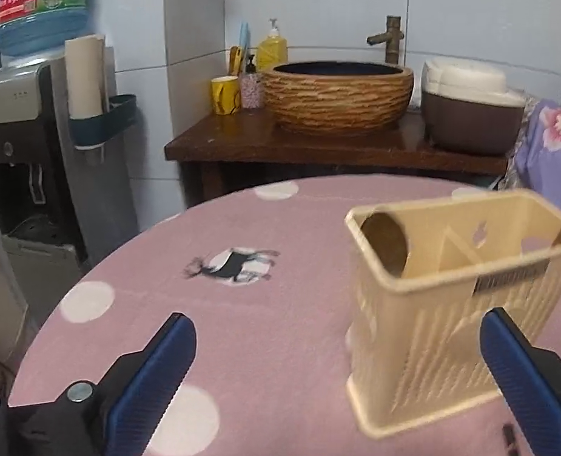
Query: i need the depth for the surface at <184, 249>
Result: It's roughly 0.459 meters from the lens.
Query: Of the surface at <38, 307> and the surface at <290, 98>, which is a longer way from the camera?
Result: The surface at <38, 307>, by depth.
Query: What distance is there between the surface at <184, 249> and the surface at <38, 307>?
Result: Looks like 0.786 meters.
